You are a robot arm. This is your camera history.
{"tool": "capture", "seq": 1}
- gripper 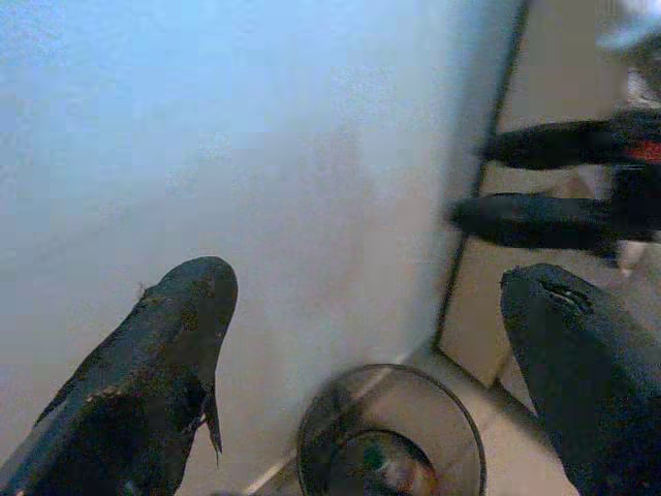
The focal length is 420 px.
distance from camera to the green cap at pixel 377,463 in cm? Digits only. 72.1
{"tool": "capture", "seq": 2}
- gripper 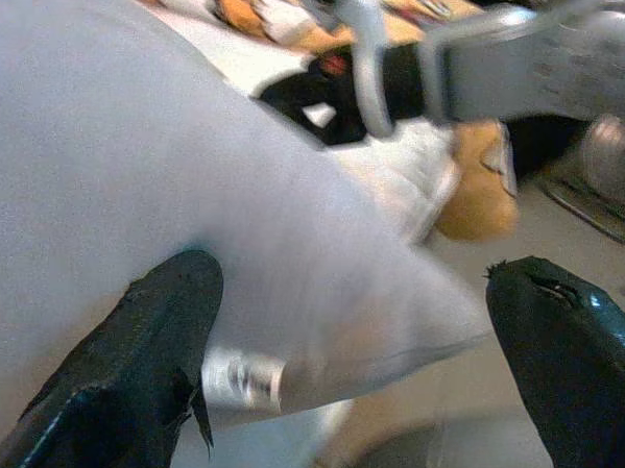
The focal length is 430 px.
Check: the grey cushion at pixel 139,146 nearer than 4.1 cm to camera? nope
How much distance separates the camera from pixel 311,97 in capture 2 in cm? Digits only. 25.4
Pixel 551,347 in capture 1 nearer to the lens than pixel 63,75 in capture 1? yep
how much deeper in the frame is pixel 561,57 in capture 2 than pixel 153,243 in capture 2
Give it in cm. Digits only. 9.4
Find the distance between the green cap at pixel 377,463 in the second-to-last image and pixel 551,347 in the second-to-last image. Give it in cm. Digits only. 73.0
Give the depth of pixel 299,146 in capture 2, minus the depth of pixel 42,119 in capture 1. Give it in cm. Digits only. -7.3
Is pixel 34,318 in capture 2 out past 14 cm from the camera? nope
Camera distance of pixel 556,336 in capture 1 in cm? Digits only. 7.7
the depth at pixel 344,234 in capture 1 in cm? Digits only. 43.6
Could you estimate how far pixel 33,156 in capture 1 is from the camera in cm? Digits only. 20.6
